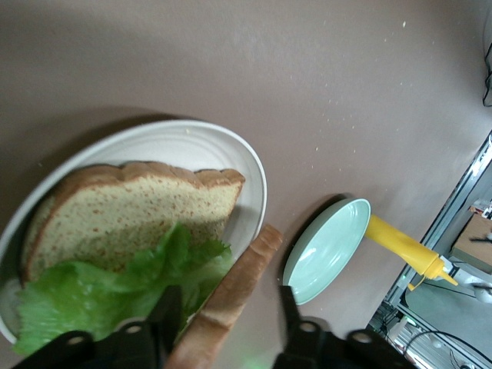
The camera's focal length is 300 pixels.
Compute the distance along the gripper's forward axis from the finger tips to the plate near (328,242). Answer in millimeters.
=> Estimated 334 mm.
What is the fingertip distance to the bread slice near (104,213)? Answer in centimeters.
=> 9.2 cm away.
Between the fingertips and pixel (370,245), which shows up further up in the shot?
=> In the shot, pixel (370,245) appears further up.
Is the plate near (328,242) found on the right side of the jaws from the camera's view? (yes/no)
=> Yes.
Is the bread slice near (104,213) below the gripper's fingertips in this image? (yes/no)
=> No.
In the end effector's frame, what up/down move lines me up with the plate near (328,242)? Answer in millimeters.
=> The gripper should go 60 mm down.
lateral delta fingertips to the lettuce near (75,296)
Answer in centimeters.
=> Maybe 9.1 cm left.
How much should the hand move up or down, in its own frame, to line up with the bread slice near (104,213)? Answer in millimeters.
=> It's 45 mm up in the gripper's frame.
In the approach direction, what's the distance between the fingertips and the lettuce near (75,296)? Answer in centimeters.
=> 0.9 cm.
